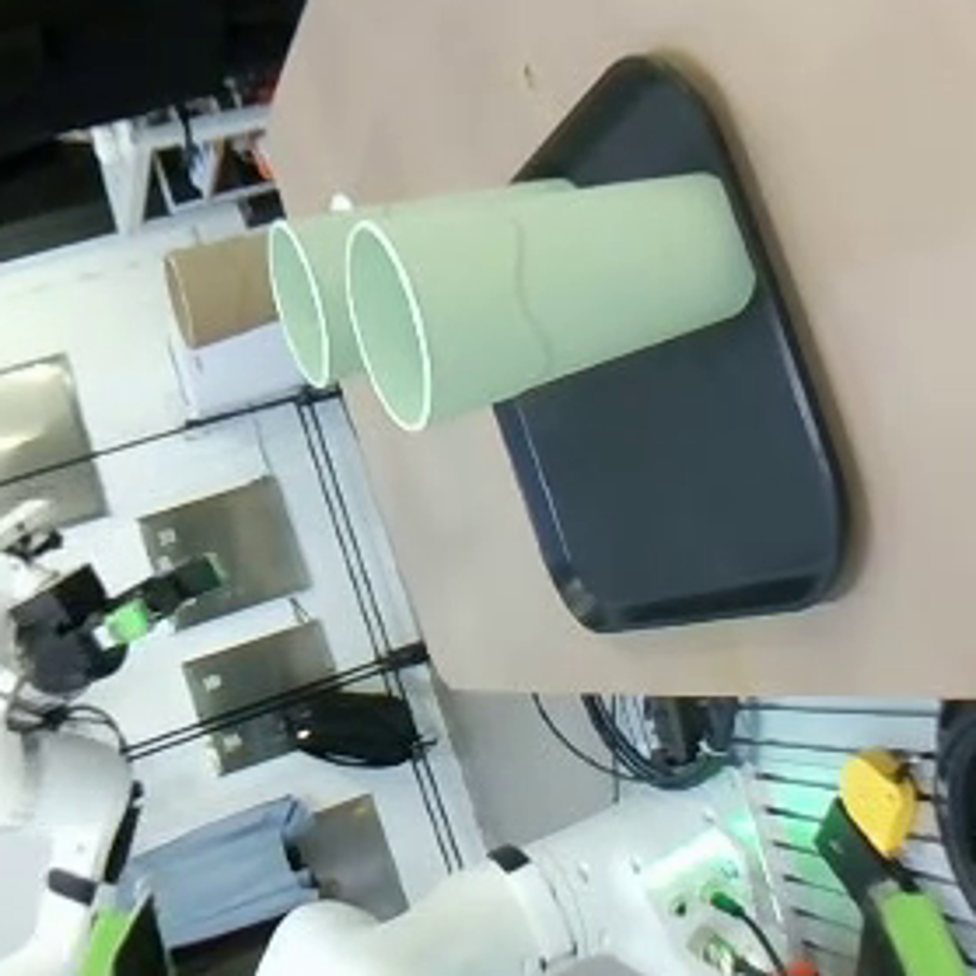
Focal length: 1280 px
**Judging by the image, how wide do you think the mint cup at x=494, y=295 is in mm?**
In reality, the mint cup at x=494, y=295 is 76 mm wide.

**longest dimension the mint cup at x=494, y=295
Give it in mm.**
The length of the mint cup at x=494, y=295 is about 167 mm.

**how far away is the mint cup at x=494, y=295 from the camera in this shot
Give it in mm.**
The mint cup at x=494, y=295 sits 473 mm from the camera.

